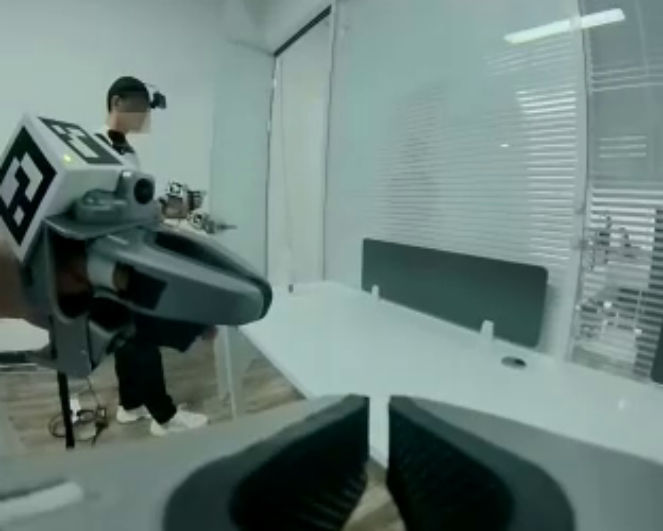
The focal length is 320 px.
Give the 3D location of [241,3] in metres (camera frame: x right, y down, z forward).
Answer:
(-0.817, -2.135, 2.158)

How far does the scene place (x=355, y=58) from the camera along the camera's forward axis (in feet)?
4.508

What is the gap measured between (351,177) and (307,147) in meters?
0.504

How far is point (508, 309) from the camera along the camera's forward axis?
0.842 m

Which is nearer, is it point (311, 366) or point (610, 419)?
point (610, 419)

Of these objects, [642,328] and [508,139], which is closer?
[642,328]

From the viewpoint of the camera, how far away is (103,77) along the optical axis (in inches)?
72.75

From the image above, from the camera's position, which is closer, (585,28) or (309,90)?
(585,28)

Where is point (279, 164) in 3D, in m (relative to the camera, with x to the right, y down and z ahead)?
(-0.366, -0.685, 2.139)

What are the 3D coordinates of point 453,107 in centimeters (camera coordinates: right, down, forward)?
(40.8, -53.9, 96.1)

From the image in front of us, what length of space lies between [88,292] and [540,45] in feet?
3.605

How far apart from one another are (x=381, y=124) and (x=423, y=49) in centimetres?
35.1

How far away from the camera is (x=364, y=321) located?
1096mm

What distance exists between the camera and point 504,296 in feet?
2.791

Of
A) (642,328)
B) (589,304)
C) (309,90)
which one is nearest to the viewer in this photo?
(642,328)

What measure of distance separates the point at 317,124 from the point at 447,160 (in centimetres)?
93.4

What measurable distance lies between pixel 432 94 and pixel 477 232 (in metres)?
0.537

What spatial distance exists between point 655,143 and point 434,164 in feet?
2.264

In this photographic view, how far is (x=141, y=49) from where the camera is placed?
1.922m

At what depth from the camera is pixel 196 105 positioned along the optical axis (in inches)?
87.60

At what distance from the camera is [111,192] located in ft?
0.602

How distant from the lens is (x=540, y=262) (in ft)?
2.546

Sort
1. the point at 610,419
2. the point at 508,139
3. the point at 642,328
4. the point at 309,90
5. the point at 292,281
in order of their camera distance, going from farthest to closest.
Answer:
the point at 292,281 → the point at 309,90 → the point at 508,139 → the point at 642,328 → the point at 610,419
